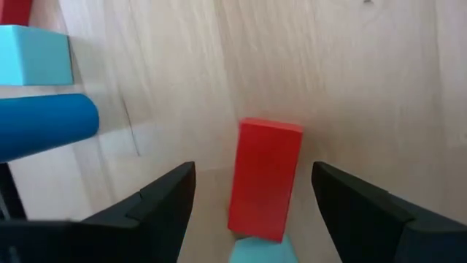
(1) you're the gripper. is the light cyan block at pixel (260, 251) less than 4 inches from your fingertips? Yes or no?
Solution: yes
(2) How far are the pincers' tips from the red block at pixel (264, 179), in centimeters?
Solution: 1.0
